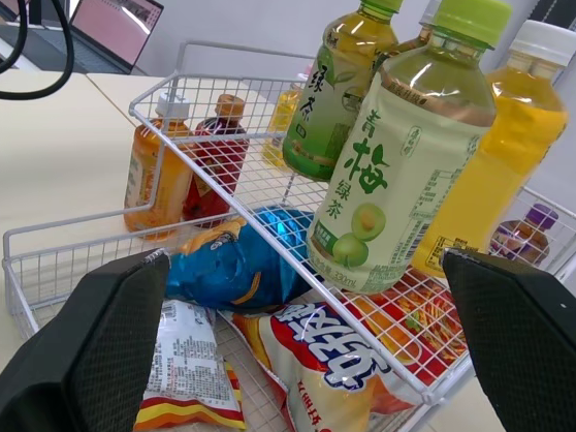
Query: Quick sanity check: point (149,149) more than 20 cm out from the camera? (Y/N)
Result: Y
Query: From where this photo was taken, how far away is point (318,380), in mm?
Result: 263 mm
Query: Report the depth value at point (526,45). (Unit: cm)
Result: 22.0 cm
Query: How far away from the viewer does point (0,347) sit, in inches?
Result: 11.2 in
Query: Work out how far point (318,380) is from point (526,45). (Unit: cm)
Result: 23.2 cm
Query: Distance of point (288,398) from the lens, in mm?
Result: 285 mm
